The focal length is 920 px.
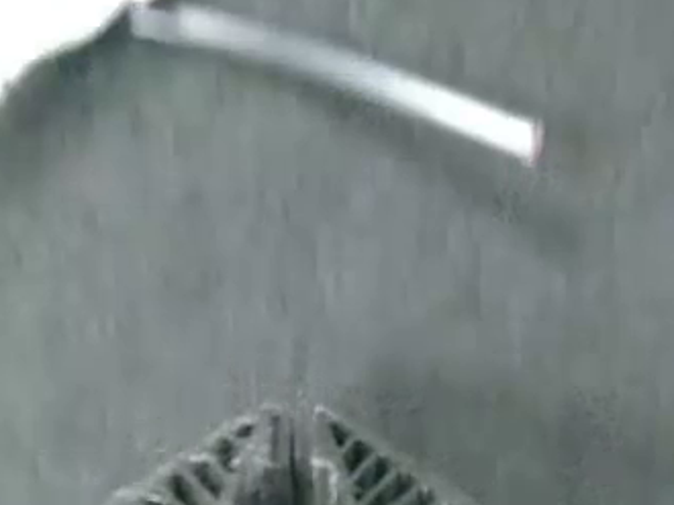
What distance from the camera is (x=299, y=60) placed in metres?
0.150

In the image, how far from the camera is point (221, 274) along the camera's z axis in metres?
0.145

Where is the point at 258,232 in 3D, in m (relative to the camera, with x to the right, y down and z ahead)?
(-0.012, -0.003, 0.146)

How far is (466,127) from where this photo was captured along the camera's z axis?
14.7 centimetres

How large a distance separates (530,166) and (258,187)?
0.043 metres

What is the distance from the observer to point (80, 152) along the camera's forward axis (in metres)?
0.150

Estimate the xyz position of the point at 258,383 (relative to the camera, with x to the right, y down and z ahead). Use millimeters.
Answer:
(-12, 20, 142)

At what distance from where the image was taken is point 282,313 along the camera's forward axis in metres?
0.144

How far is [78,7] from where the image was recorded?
14.8 centimetres

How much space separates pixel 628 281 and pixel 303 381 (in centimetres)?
5.2

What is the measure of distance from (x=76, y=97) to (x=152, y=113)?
0.013m

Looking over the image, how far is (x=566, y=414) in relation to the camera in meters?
0.138

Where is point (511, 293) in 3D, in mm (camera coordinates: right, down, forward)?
(27, 6, 142)

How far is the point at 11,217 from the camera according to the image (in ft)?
0.487

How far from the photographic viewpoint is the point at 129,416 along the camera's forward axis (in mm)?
142

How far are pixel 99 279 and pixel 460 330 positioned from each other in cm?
5.7

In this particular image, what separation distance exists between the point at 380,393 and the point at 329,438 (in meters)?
0.024

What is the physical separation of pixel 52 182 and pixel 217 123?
28mm
